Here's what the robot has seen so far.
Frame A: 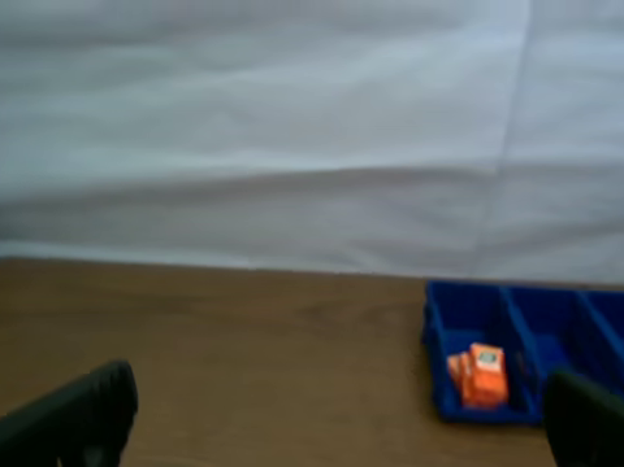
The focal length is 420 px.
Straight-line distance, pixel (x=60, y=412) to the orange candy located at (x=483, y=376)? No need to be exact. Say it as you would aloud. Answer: Four hundred sixty millimetres.
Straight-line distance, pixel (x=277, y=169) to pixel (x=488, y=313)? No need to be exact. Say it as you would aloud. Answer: Three hundred fifty-five millimetres.
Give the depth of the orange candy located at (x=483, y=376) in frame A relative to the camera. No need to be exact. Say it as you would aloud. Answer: Four hundred fifty-three millimetres.
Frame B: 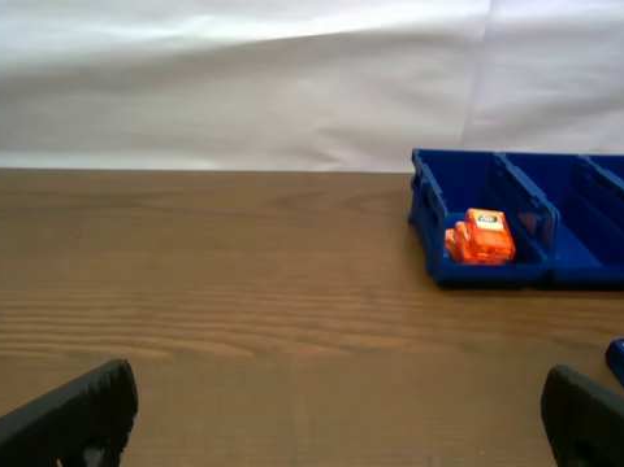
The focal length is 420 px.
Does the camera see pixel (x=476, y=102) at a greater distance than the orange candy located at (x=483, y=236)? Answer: Yes.
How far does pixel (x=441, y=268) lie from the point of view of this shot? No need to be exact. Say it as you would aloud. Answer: Three hundred sixty-six millimetres.
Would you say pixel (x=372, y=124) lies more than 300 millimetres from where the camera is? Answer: Yes.
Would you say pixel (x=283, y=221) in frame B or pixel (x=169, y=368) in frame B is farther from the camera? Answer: Pixel (x=283, y=221) in frame B.
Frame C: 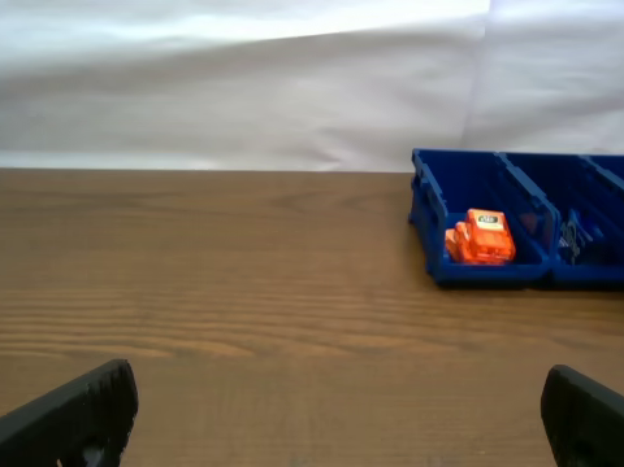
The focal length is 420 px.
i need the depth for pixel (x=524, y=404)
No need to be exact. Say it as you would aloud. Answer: Two hundred eighty-five millimetres.
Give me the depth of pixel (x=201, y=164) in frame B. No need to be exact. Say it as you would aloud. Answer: Six hundred sixteen millimetres.
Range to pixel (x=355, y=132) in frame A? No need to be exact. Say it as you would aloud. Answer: Five hundred eighty-one millimetres.
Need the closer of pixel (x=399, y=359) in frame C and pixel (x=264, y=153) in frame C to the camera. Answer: Pixel (x=399, y=359) in frame C.
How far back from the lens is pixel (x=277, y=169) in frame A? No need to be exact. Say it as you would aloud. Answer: Six hundred seventeen millimetres.
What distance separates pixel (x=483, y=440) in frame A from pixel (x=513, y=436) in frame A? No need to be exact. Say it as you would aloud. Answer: Thirty-four millimetres.
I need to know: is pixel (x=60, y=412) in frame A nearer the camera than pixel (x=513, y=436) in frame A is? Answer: Yes.
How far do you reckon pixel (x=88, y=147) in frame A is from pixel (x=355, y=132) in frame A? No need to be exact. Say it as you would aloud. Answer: Three hundred ninety-five millimetres.
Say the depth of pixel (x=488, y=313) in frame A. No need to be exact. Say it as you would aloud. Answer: Five hundred fifty-five millimetres.
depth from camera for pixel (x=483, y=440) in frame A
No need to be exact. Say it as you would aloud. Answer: Four hundred thirty-six millimetres.
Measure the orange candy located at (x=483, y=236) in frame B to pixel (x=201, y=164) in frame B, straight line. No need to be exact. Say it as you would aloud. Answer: Four hundred seven millimetres.
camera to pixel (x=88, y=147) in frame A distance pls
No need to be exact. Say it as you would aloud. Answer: Six hundred thirty-six millimetres.
